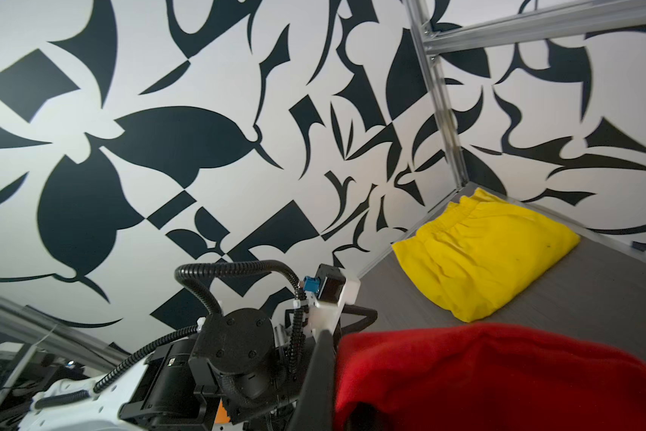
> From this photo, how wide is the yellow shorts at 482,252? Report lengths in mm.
304 mm
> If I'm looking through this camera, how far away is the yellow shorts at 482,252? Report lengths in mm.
577 mm
